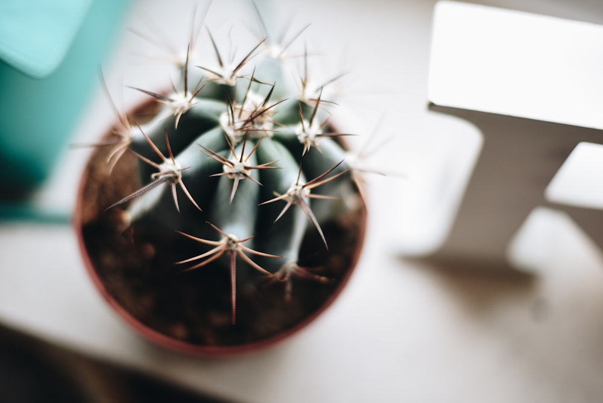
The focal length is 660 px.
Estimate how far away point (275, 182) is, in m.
0.175
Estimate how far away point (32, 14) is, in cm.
20.3
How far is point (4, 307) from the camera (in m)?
0.242
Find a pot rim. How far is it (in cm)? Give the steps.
Location: (193, 347)
Edge pixels: (87, 269), (323, 310)
Apparent size = √((323 − 87)² + (310 − 269)²) = 240 px
Physical size ≈ 7.7 cm
Depth = focal length × physical size / apparent size = 660 × 7.7 / 240 = 21.2 cm
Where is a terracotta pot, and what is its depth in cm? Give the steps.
Location: (204, 288)
Edge pixels: (79, 240), (325, 307)
Apparent size = √((325 − 79)² + (307 − 240)²) = 255 px
Physical size ≈ 8.6 cm
Depth = focal length × physical size / apparent size = 660 × 8.6 / 255 = 22.3 cm
